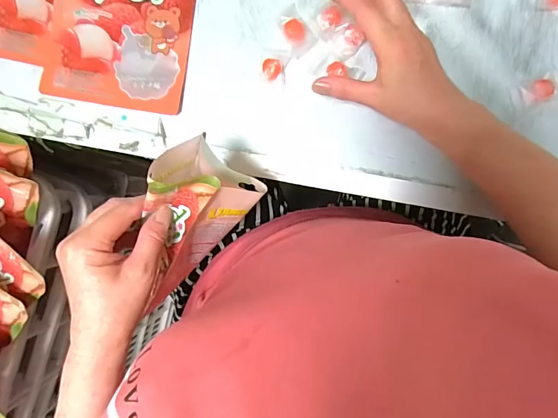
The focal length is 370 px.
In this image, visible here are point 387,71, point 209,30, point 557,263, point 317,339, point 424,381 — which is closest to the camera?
point 424,381

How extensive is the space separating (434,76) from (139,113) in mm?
307

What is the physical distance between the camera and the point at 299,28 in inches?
15.23

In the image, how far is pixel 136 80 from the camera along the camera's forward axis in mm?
419

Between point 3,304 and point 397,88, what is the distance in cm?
49.9

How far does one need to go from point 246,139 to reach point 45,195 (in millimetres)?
271

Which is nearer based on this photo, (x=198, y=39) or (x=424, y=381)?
(x=424, y=381)

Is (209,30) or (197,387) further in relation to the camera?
(209,30)

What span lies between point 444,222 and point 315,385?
1.289 feet

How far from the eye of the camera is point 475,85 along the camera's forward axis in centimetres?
37.4

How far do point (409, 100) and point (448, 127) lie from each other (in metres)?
0.04

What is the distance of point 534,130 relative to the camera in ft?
1.22

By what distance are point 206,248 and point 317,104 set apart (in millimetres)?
189

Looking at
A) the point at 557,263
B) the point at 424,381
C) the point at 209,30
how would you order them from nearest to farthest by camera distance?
the point at 424,381 → the point at 557,263 → the point at 209,30

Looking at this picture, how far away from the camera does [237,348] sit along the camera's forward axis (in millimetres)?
212

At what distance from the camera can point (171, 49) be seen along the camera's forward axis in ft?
1.35

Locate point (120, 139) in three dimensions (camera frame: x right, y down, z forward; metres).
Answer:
(-0.178, -0.079, 0.429)

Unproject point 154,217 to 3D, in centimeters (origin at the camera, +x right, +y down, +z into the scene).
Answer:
(-10.7, 0.7, 32.9)

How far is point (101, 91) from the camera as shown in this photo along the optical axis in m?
0.42

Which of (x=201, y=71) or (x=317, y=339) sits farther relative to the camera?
(x=201, y=71)

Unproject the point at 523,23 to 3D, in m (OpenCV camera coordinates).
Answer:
(0.247, -0.187, 0.363)

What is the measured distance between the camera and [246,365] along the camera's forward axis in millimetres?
202

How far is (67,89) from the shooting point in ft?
1.38
